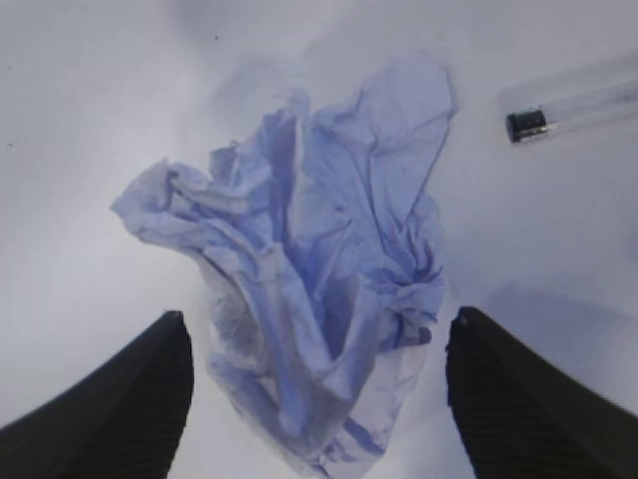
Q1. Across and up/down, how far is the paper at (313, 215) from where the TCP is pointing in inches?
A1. Left: 0.0 inches, then up: 1.2 inches.

